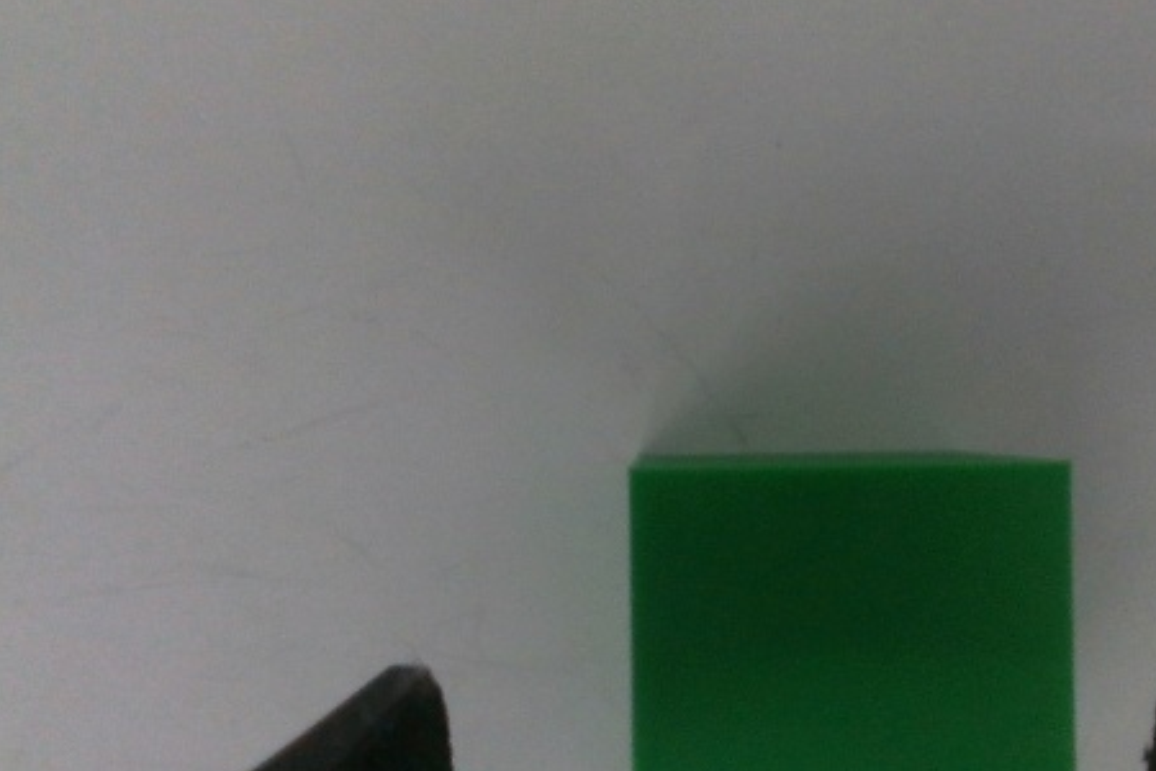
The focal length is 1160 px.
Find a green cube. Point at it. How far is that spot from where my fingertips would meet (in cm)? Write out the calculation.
Where the fingertips would meet: at (792, 761), depth ~ 11.9 cm
Green cube: at (851, 674), depth ~ 12.6 cm
Ahead = object depth - fingertip depth = 12.6 - 11.9 = 0.7 cm
Right of the fingertips ~ 0.7 cm
Down from the fingertips ~ -0.8 cm
Straight-line distance = sqrt(ahead**2 + right**2 + down**2) = sqrt(0.7**2 + 0.7**2 + (-0.8)**2) = 1.3 cm
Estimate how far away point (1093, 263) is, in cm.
17.6
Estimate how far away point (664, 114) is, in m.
0.172
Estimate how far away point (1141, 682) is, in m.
0.176
